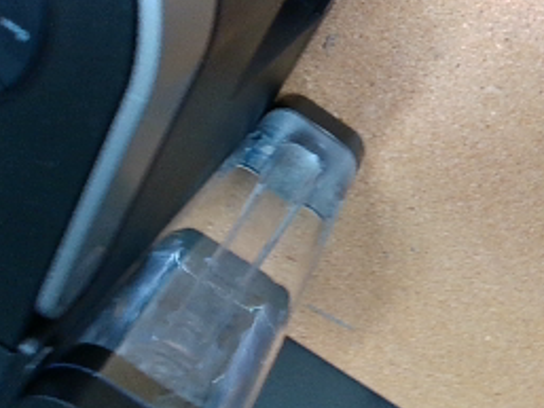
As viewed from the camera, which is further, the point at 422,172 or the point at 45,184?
the point at 422,172

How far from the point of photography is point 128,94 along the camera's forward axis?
0.15 m

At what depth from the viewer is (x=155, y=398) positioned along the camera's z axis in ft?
0.79

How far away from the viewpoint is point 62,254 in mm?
187

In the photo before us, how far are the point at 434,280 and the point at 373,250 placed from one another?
0.05m

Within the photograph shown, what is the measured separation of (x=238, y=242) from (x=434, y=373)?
11.81 inches

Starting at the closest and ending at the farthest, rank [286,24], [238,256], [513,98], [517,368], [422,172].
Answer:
1. [238,256]
2. [286,24]
3. [513,98]
4. [422,172]
5. [517,368]

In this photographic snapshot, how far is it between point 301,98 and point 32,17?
0.33m

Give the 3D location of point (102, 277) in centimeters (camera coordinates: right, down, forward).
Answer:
(-6.2, 2.7, 24.4)

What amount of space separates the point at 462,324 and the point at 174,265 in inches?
12.19

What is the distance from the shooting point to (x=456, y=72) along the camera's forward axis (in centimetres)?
43.0

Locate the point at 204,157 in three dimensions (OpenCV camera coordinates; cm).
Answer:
(-3.1, -2.2, 30.2)

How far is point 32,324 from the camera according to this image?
0.21m

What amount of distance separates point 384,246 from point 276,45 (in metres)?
0.22

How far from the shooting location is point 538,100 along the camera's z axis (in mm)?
422

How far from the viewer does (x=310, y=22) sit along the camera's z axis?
0.40 meters

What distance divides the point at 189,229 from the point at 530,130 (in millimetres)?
249

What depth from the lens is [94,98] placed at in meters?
0.16

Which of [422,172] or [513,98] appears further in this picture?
[422,172]

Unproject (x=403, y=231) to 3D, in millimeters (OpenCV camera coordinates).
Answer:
(103, 22, 503)

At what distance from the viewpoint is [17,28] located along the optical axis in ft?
0.50

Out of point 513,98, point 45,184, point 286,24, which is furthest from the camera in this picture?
point 513,98

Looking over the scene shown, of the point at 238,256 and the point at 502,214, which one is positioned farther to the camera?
the point at 502,214
